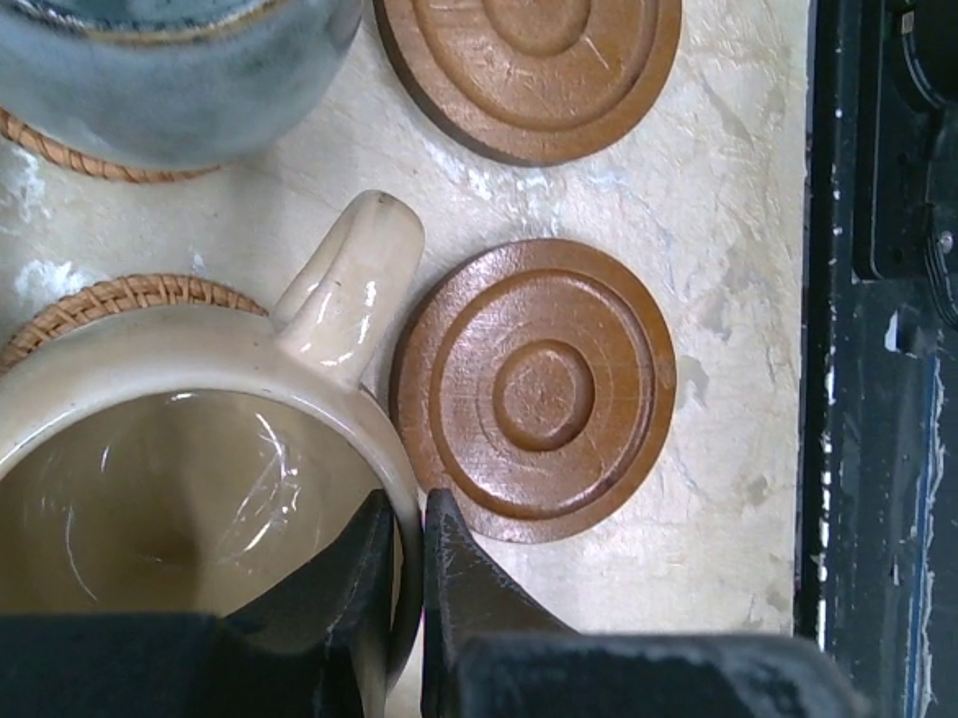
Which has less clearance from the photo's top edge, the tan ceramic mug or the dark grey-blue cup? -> The dark grey-blue cup.
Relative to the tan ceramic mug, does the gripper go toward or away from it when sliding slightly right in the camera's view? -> Away from.
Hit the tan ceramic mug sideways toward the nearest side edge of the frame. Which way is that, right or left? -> Left.
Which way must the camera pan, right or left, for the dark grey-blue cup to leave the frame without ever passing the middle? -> Right.
